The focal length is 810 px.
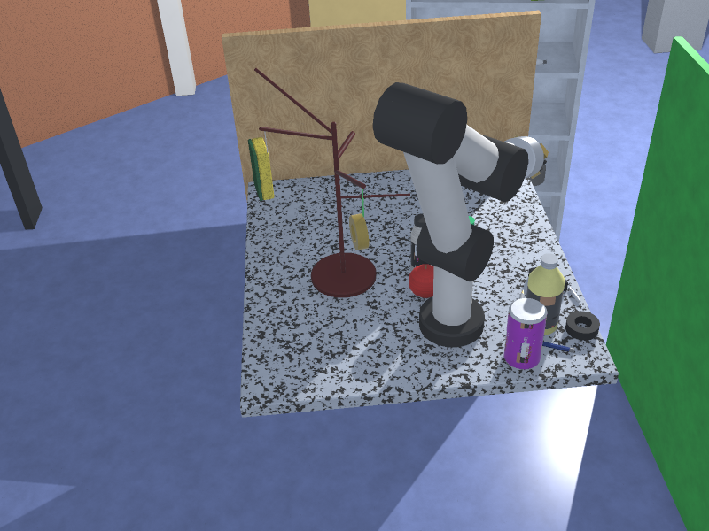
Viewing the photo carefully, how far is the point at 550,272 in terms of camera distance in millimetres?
1453

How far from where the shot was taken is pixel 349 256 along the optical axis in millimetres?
1715

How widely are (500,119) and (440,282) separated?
2.080ft

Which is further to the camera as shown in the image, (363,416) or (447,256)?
(363,416)

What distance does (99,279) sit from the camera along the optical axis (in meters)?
2.86

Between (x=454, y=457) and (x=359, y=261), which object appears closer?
(x=359, y=261)

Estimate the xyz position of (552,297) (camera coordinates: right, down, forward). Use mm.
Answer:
(360, 59, 1469)

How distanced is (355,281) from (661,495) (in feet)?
3.48

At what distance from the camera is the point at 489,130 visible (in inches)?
76.43

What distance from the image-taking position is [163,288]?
280.1 centimetres

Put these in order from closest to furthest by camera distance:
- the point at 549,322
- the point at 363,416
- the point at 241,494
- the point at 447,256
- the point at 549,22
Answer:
the point at 447,256
the point at 549,322
the point at 241,494
the point at 363,416
the point at 549,22

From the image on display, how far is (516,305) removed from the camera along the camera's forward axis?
4.642ft

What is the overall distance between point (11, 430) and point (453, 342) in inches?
58.41

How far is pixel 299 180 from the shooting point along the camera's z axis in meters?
1.97

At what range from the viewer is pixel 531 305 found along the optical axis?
1.41 metres

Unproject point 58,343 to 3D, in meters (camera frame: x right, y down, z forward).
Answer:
(-0.956, 0.254, 2.611)

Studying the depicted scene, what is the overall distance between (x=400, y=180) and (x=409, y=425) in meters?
0.74
